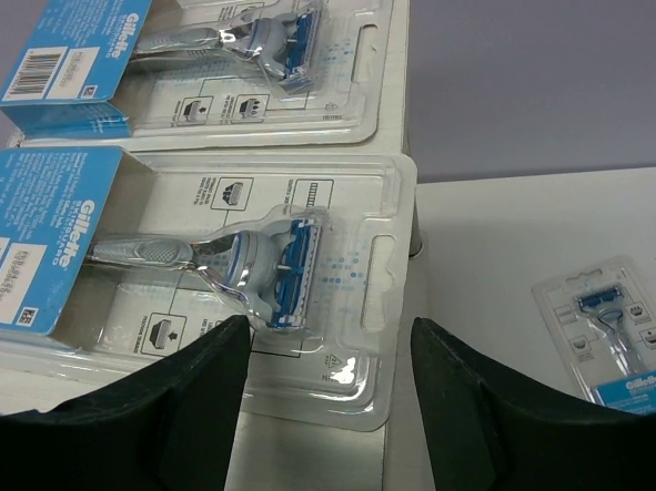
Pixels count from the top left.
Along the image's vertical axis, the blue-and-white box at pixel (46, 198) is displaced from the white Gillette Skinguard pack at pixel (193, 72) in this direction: down.
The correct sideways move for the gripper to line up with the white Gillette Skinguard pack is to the left.
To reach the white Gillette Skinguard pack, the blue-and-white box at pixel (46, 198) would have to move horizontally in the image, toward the right.
